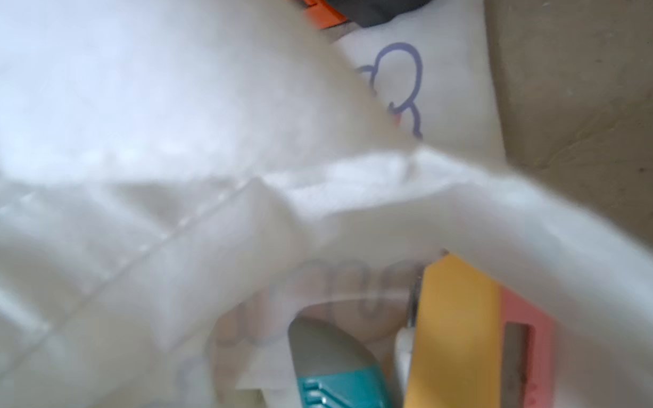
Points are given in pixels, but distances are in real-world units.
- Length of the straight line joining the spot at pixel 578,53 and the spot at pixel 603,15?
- About 0.014 meters.
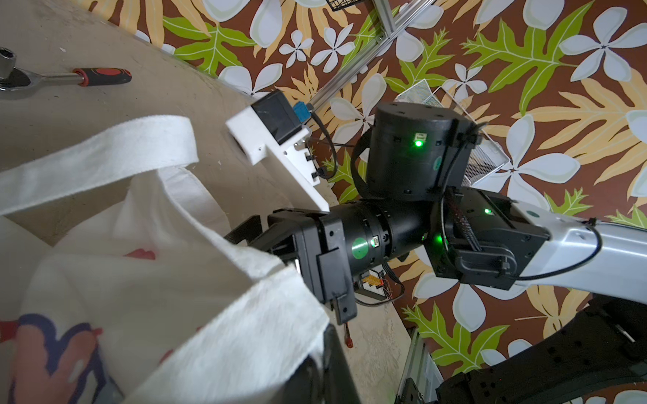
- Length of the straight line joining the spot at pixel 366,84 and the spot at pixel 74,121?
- About 0.731 meters.
